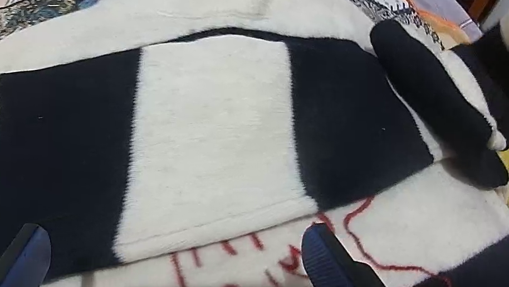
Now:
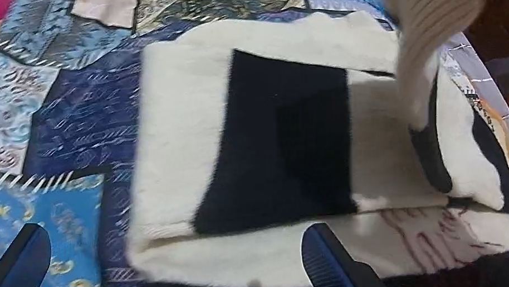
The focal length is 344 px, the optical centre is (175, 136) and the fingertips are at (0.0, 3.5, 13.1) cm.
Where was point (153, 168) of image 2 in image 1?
out of view
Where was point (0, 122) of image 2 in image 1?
out of view
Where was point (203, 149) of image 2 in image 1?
out of view
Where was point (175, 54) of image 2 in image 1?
out of view
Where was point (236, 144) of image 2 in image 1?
out of view
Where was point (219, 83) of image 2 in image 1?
out of view
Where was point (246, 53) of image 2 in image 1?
[16, 73]
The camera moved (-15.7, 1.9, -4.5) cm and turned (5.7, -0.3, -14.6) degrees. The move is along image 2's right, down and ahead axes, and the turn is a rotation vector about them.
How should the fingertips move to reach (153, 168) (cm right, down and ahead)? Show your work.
Match in image 1: out of view, so can't triangulate
Depth: about 21.4 cm
Right of the camera = (x - centre x) * depth / focal length = (153 - 175) * 21.4 / 344 = -1.4 cm
Down from the camera = (y - centre y) * depth / focal length = (168 - 136) * 21.4 / 344 = 2.0 cm
From the fingertips = (right, down, depth) - fingertips = (-1.4, 2.0, 21.4) - (0.0, 3.5, 13.1) = (-1.4, -1.5, 8.3) cm
If I closed now, would that point be between the fingertips? no
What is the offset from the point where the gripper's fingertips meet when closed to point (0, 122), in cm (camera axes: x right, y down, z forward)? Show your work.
Match in image 1: out of view, so can't triangulate
Depth: about 27.4 cm
Right of the camera: about -15.3 cm
Down from the camera: about -1.2 cm
From the fingertips = (right, down, depth) - fingertips = (-15.3, -1.2, 27.4) - (0.0, 3.5, 13.1) = (-15.3, -4.7, 14.3) cm
If I closed now, would that point be between the fingertips? no
